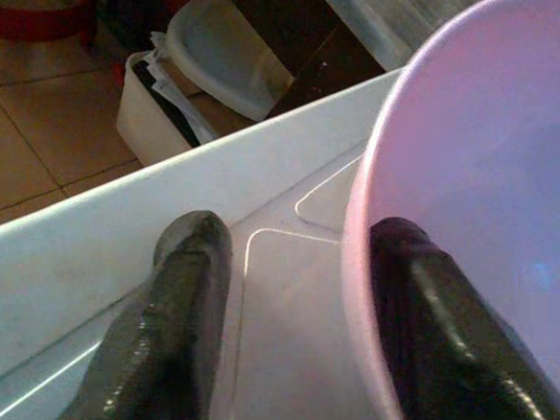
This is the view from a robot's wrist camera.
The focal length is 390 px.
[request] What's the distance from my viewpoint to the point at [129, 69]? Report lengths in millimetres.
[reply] 787
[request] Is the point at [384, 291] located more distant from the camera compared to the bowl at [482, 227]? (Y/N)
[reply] N
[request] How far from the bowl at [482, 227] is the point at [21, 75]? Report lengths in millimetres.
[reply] 1074
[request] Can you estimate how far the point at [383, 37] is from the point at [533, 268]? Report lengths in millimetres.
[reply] 206
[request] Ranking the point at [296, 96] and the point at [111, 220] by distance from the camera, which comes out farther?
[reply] point at [296, 96]
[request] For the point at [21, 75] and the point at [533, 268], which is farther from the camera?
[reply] point at [21, 75]
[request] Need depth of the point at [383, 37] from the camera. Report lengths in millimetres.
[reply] 283
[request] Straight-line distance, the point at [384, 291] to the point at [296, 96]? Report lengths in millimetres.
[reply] 293
